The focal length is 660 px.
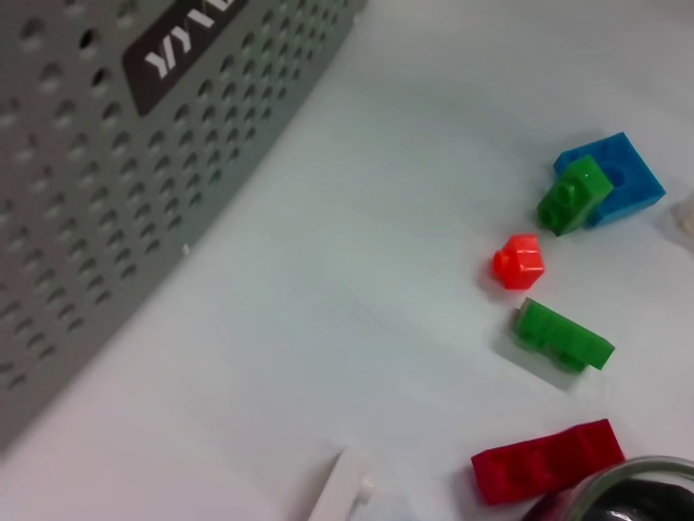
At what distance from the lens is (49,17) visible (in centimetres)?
11.0

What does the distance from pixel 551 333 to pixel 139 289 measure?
0.137 meters

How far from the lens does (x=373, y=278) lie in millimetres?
245

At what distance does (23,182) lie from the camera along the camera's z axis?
0.128m

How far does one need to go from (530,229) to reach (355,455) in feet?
0.378

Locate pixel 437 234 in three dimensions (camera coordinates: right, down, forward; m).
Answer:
(0.038, -0.012, 0.257)

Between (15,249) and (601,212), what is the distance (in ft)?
0.673

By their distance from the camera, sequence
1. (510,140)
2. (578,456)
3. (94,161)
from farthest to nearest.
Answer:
(510,140) → (578,456) → (94,161)

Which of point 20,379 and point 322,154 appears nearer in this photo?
point 20,379

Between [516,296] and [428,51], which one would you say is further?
[428,51]

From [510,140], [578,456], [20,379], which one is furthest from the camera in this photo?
[510,140]

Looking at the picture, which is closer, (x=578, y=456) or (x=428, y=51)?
(x=578, y=456)

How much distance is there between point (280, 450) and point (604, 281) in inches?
5.48

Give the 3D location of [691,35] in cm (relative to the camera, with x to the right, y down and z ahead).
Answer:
(17.2, -11.3, 32.6)

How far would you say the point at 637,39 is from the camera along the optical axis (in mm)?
320

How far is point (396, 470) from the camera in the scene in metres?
0.215

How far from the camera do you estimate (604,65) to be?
30.9 cm

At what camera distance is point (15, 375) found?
0.559 feet

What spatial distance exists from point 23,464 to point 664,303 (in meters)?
0.231

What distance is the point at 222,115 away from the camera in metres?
0.189

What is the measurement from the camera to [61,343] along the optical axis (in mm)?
181

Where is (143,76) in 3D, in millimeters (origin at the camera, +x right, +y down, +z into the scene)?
(-42, -41, 143)
